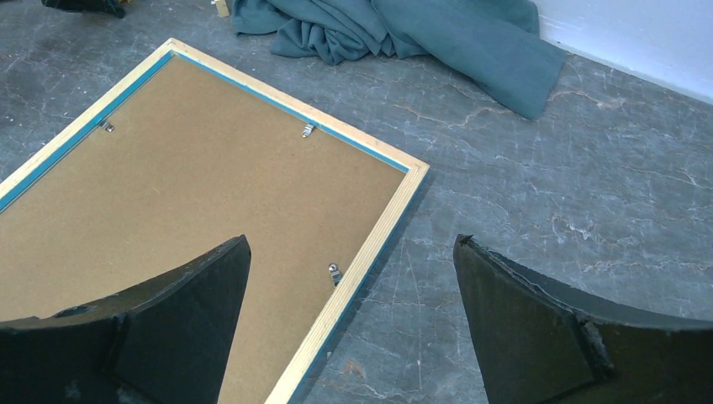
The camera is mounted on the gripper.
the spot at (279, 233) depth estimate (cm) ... 32.7
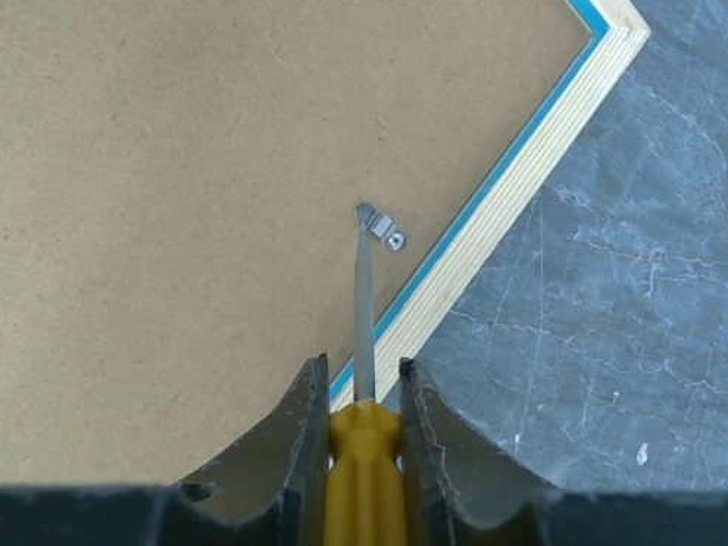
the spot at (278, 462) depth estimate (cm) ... 8.4
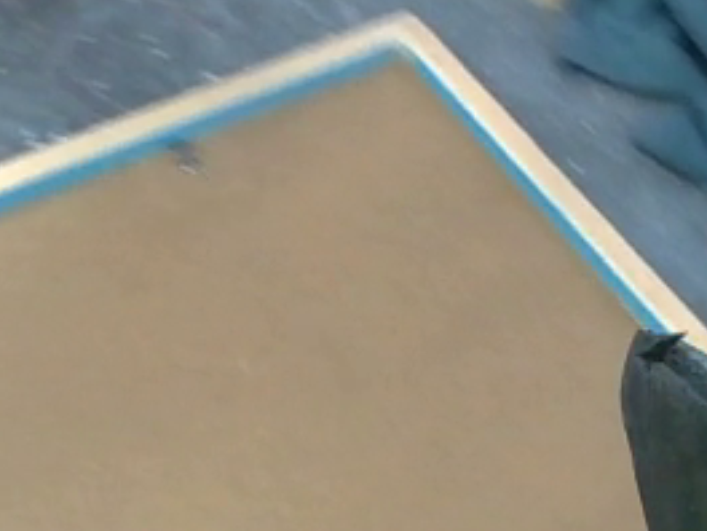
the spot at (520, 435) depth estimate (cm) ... 40.9
